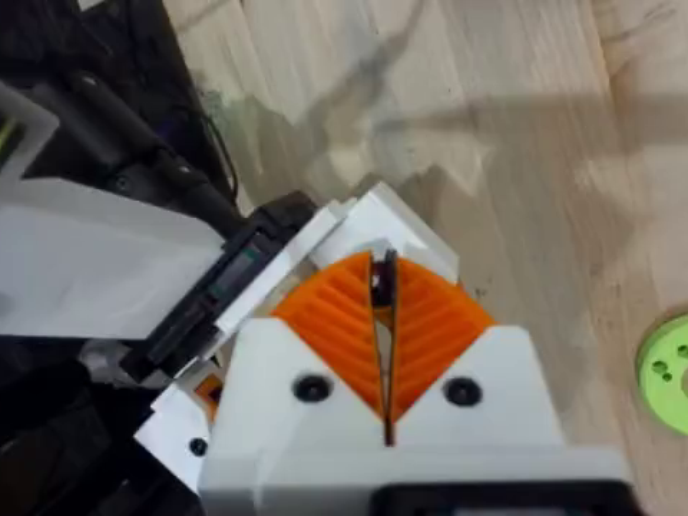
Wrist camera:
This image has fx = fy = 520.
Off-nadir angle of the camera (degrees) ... 23
